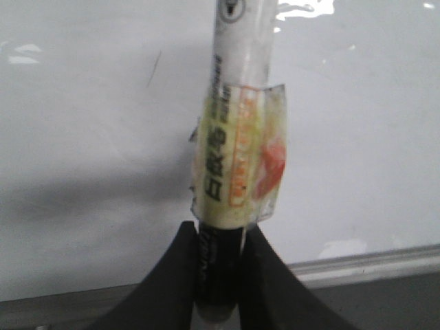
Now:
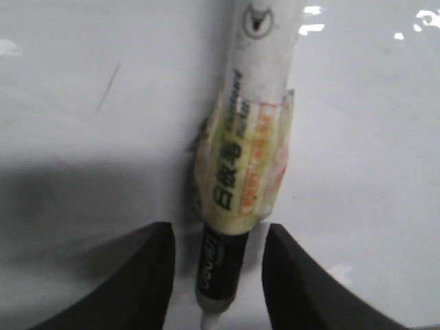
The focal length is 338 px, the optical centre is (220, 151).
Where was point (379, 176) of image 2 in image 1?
[351, 120]
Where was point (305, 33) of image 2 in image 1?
[283, 19]
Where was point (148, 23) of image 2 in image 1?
[175, 26]
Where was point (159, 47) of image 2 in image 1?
[184, 41]
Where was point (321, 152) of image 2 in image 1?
[305, 105]
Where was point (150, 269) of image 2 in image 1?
on the gripper
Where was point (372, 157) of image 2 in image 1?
[344, 106]
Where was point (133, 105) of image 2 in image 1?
[169, 83]
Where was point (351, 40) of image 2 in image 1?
[316, 22]
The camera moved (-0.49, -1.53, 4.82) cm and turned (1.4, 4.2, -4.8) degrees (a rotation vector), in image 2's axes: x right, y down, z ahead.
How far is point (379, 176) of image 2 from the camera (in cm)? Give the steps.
In image 1: (351, 120)
Lens distortion: small
Without the rotation = (351, 120) rotated by (-1.4, -4.2, 4.8) degrees = (325, 139)
Shift in x = 325 - 379 = -54 px
Pixels from centre = 325 - 220 = 105 px
Depth = (focal length · move right - pixels from centre · move ahead) / shift = (338 · (-0.49) - 105 · 4.82) / (-54) = (-165.62 - 506.1) / (-54) = -671.72 / (-54) = 12.4 cm
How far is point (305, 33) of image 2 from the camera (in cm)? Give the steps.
In image 1: (283, 19)
Lens distortion: small
Without the rotation = (283, 19) rotated by (-1.4, -4.2, 4.8) degrees = (267, 34)
Shift in x = 267 - 305 = -38 px
Pixels from centre = 267 - 220 = 47 px
Depth = (focal length · move right - pixels from centre · move ahead) / shift = (338 · (-0.49) - 47 · 4.82) / (-38) = (-165.62 - 226.54) / (-38) = -392.16 / (-38) = 10.3 cm
